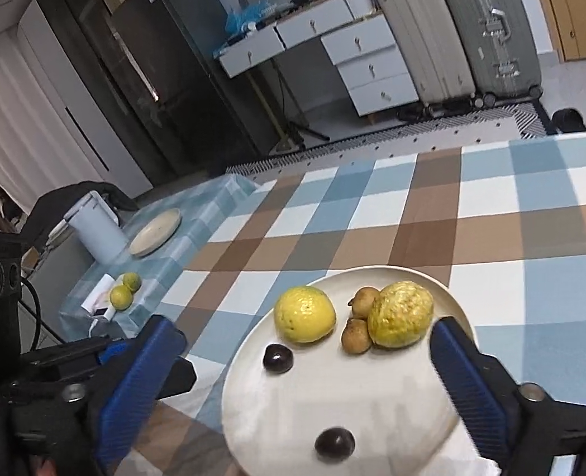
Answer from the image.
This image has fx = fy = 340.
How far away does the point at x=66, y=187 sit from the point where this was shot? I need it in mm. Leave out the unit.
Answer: 1783
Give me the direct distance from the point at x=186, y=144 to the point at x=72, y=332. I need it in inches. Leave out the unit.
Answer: 69.8
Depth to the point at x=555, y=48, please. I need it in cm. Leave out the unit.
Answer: 138.6
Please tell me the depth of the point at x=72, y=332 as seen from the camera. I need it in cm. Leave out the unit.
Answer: 102.4
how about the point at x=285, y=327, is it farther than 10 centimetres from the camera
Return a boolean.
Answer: true
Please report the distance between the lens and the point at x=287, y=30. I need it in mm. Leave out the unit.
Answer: 1561
